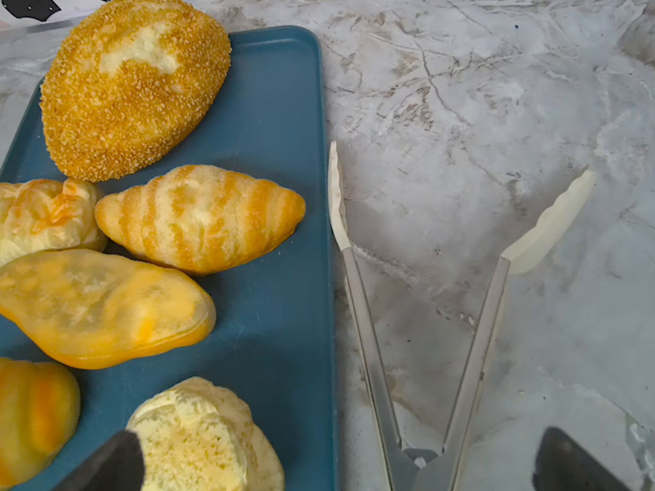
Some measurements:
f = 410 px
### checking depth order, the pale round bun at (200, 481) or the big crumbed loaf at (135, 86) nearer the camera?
The pale round bun, by the look of it.

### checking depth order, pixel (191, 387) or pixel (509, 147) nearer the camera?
Pixel (191, 387), by the look of it.

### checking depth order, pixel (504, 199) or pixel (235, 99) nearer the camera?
Pixel (504, 199), by the look of it.

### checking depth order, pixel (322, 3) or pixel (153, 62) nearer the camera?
Pixel (153, 62), by the look of it.

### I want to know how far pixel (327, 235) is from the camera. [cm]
That's 27.4 centimeters.

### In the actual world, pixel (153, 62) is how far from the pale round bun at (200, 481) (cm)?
Around 24.4 centimeters.

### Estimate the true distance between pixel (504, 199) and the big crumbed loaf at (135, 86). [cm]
I get 26.0 centimeters.

